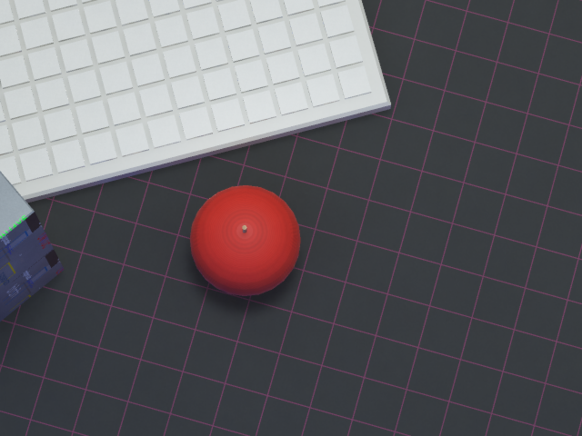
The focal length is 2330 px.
- Give me the depth of point [158, 69].
- 4.4 feet.
- Say how far point [303, 34] is from point [57, 258].
- 0.6 feet.
- Give me the depth of point [175, 82].
- 4.4 feet.
- From the camera, how far is point [303, 34]?
- 4.4 feet.
